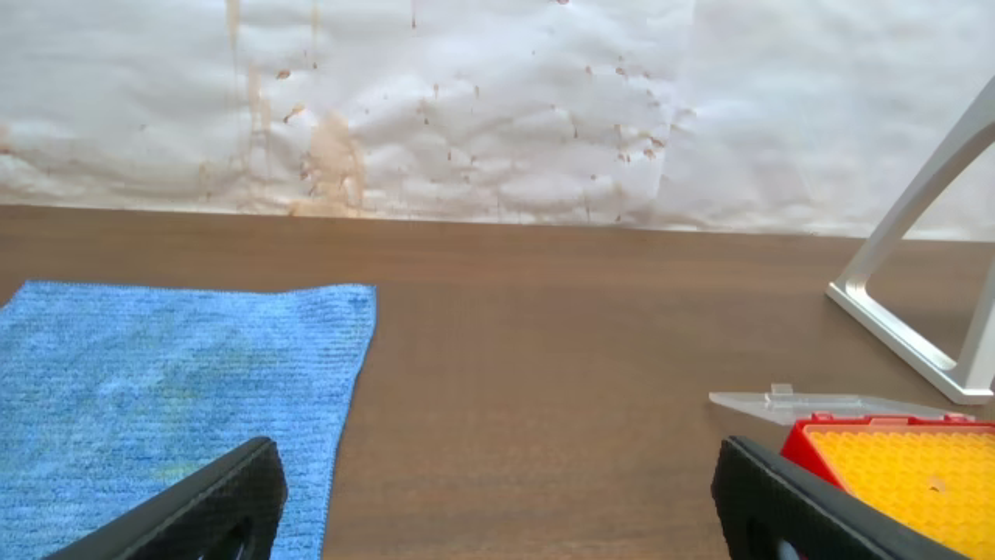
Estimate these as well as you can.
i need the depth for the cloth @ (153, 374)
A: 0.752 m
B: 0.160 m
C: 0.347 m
C

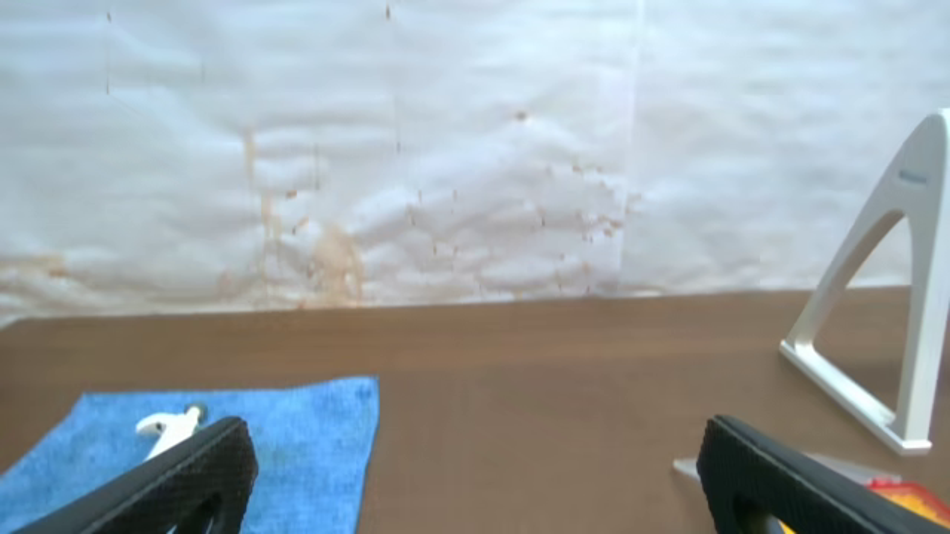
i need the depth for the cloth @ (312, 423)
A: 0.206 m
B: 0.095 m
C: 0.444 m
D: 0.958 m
C

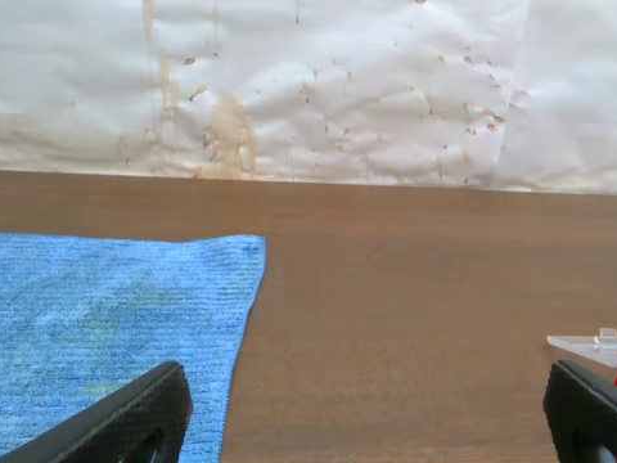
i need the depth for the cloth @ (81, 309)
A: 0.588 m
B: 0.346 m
B

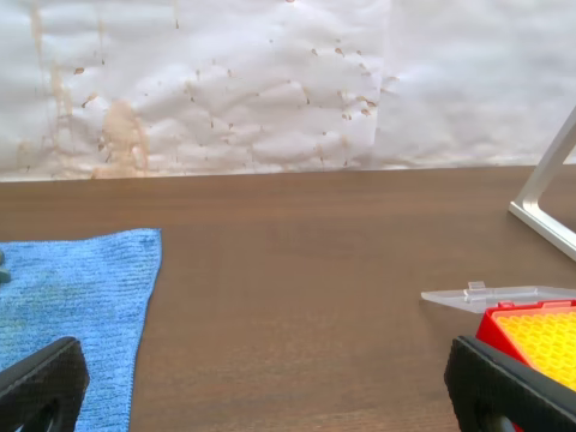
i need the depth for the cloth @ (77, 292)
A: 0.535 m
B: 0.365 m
B

